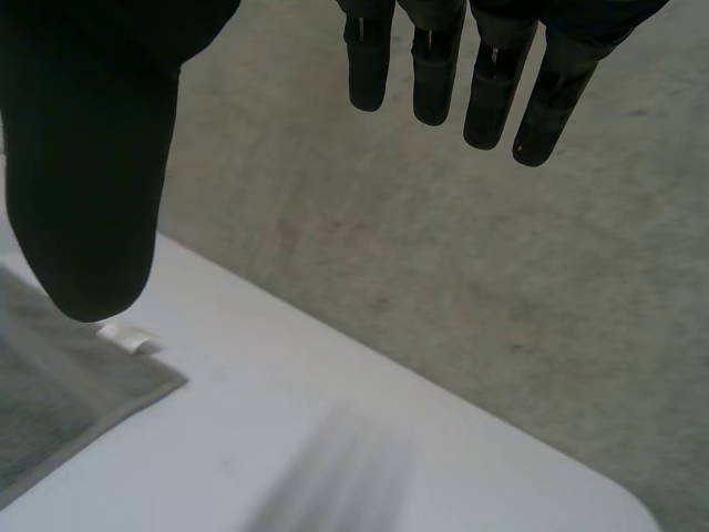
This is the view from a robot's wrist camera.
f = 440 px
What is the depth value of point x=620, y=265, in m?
~0.564 m
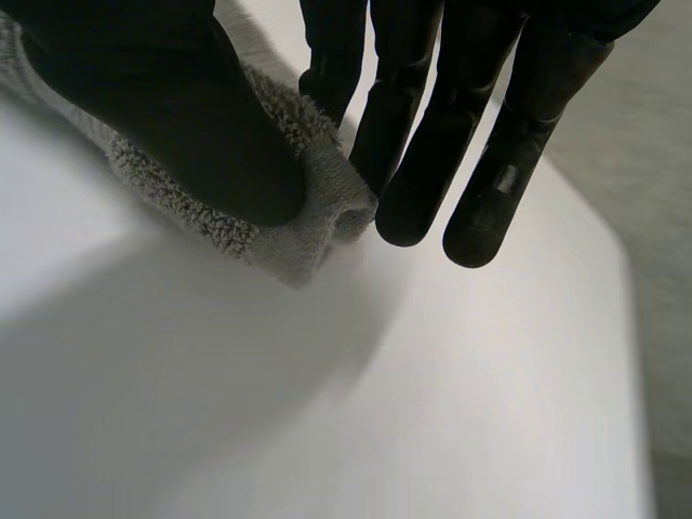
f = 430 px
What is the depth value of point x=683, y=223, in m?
~0.547 m
